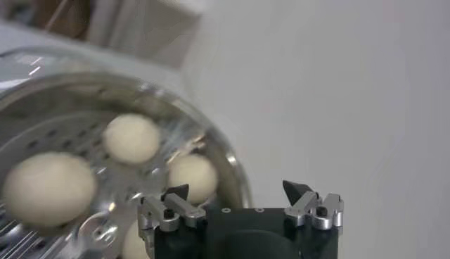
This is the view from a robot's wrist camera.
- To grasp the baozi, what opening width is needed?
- 75 mm.
